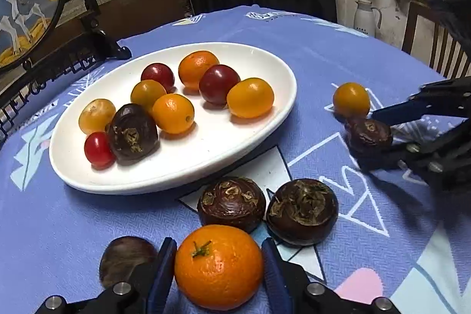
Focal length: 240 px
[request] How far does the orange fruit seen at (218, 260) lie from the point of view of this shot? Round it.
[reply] It's roughly 10 cm from the lens.
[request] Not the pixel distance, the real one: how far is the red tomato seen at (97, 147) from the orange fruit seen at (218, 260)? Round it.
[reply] That's roughly 14 cm.
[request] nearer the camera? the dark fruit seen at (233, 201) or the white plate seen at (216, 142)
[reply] The dark fruit is nearer.
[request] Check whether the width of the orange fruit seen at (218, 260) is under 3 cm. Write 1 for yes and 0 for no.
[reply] 0
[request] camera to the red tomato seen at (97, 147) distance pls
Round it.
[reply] About 18 cm.
